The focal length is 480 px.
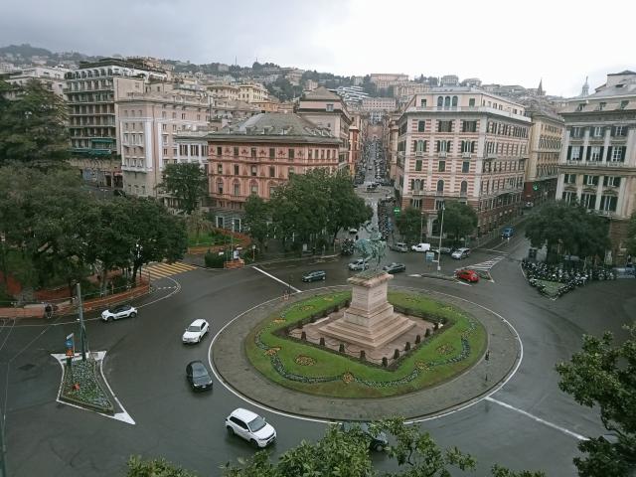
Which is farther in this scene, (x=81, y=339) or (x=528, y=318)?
(x=528, y=318)

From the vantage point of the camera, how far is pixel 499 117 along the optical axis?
75688mm

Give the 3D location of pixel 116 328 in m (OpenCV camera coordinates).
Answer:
(-16.64, 7.44, 39.34)

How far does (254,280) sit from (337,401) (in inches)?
1084

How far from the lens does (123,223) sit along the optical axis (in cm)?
4422

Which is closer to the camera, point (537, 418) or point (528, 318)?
point (537, 418)

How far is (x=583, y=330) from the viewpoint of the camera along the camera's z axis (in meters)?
40.4

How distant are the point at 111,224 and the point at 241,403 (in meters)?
23.8

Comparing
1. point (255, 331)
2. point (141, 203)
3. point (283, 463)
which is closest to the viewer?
point (283, 463)

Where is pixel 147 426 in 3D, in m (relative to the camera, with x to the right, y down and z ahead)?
(-9.17, 10.13, 25.61)

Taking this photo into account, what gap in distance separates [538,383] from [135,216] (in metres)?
37.3

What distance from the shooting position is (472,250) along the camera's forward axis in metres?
72.1

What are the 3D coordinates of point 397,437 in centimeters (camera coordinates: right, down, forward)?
(250, 623, 1488)

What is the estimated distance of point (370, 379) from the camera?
101 feet

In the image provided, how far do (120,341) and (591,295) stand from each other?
46.4m

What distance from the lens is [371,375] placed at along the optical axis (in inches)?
1227

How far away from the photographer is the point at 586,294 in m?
50.8

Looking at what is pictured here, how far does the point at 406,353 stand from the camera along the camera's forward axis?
34.5m

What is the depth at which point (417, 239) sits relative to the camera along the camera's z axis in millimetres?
73625

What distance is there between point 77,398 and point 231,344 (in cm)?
1145

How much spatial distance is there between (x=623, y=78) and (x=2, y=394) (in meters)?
80.4

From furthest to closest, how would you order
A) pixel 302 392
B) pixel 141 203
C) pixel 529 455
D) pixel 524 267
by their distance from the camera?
pixel 524 267 > pixel 141 203 > pixel 302 392 > pixel 529 455

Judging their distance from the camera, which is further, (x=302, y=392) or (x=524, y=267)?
(x=524, y=267)
